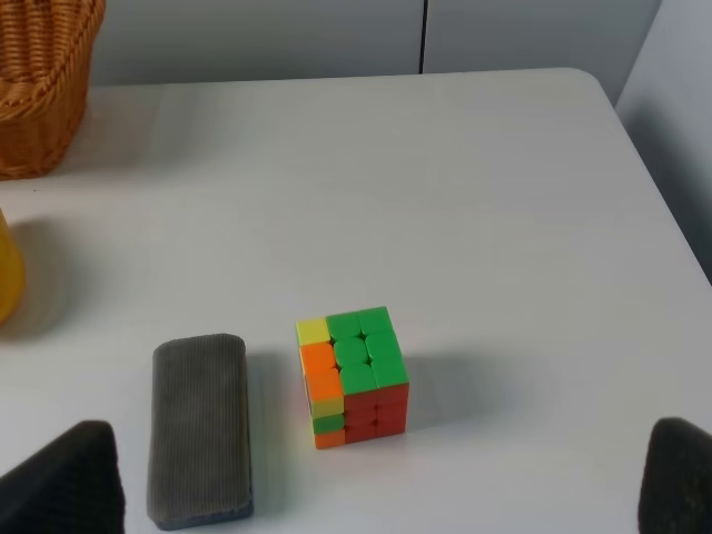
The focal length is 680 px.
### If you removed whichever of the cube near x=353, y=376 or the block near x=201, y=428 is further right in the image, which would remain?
the block

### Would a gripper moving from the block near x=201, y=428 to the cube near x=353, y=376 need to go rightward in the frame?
yes

